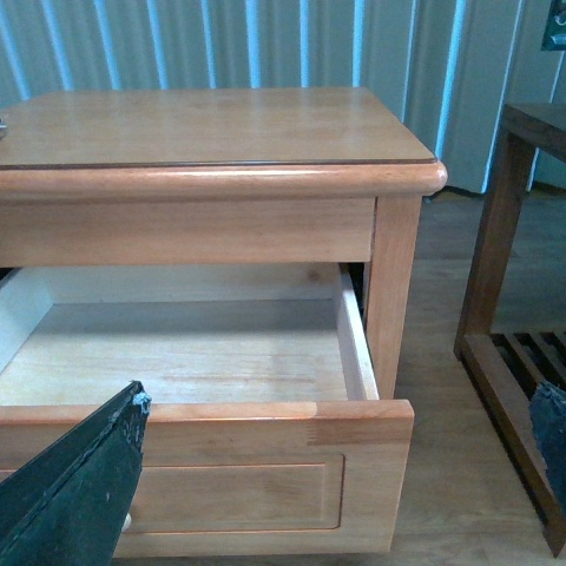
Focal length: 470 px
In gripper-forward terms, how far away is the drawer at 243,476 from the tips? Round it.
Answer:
12 cm or so.
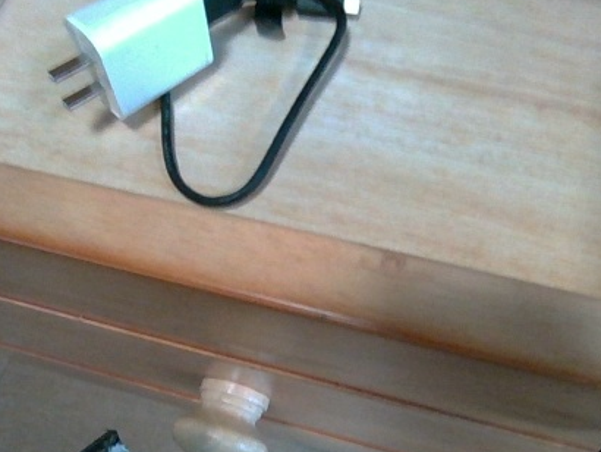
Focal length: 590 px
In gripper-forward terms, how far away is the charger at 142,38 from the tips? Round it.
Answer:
15 cm or so.
